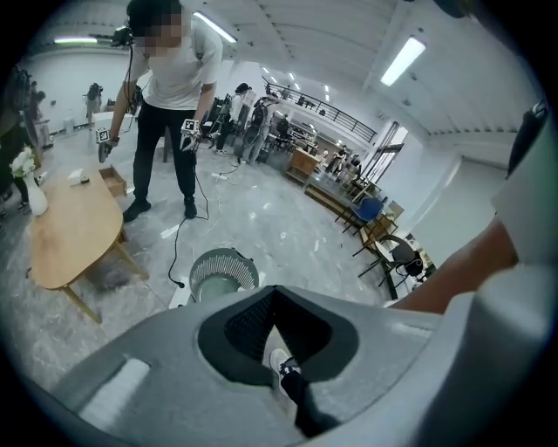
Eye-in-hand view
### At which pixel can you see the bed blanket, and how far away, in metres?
I'd need a view that shows the bed blanket, and this one doesn't.

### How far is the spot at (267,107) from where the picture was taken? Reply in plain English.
The depth is 2.08 meters.

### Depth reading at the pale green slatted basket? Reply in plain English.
The camera is 0.81 meters from the pale green slatted basket.

